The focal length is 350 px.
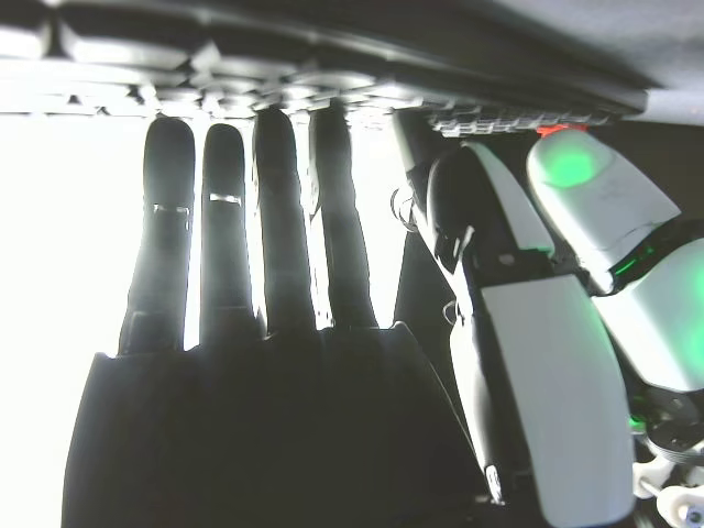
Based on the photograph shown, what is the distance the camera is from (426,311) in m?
0.529

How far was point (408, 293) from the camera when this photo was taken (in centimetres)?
52.3

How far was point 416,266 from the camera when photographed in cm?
51.2
